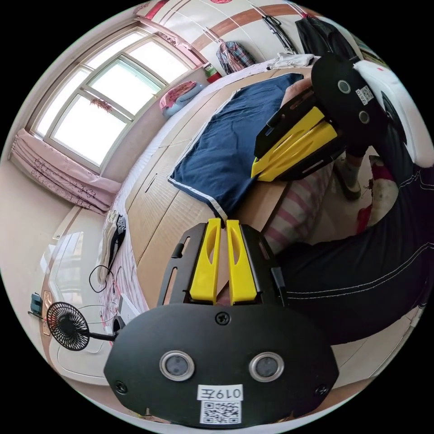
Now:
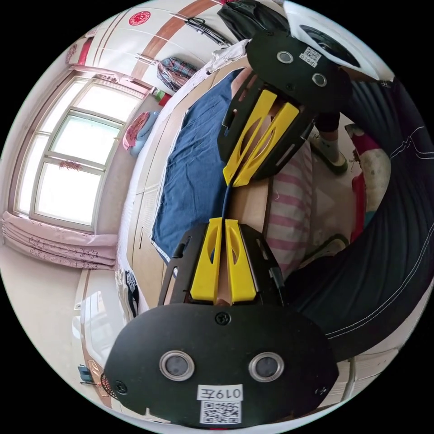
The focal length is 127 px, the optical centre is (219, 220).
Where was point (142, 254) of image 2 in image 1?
[147, 197]
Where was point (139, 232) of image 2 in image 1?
[150, 178]
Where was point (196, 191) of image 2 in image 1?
[237, 138]
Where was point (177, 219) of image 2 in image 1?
[208, 157]
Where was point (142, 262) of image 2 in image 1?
[144, 203]
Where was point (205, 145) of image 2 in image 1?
[255, 112]
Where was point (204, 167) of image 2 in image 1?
[250, 124]
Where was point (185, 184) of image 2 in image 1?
[225, 134]
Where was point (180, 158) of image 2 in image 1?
[225, 118]
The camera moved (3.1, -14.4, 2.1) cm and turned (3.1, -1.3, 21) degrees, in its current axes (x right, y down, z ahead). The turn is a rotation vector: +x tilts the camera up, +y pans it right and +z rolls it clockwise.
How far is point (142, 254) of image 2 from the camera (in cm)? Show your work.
Same point in image 1: (147, 197)
Lens distortion: too large to triangulate
Depth ≈ 61.6 cm
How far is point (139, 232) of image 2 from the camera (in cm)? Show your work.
Same point in image 1: (150, 178)
Lens distortion: too large to triangulate
Depth ≈ 74.0 cm
